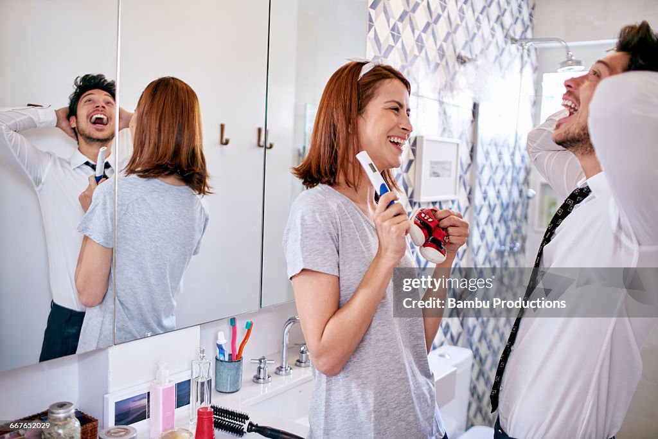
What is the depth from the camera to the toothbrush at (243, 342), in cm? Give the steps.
Edges: (251, 320), (238, 360)
True size across the view ≈ 11.2 cm
Apparent size = √((251 - 238)² + (360 - 320)²) = 42 px
Focal length ≈ 530 px
Distance from the camera = focal length × true size / apparent size = 530 × 11.2 / 42 = 141.3 cm
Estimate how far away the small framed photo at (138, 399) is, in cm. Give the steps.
Edges: (103, 415), (190, 388)
True size across the view ≈ 19.9 cm
Apparent size = √((190 - 103)² + (415 - 388)²) = 91 px
Distance from the camera = focal length × true size / apparent size = 530 × 19.9 / 91 = 115.9 cm
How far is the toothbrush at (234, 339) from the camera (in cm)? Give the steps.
Edges: (233, 317), (234, 360)
True size across the view ≈ 11.7 cm
Apparent size = √((234 - 233)² + (360 - 317)²) = 43 px
Distance from the camera = focal length × true size / apparent size = 530 × 11.7 / 43 = 144.2 cm
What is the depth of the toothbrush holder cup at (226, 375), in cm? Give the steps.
Edges: (229, 359), (229, 393)
True size across the view ≈ 8.9 cm
Apparent size = 393 - 359 = 34 px
Distance from the camera = focal length × true size / apparent size = 530 × 8.9 / 34 = 138.7 cm
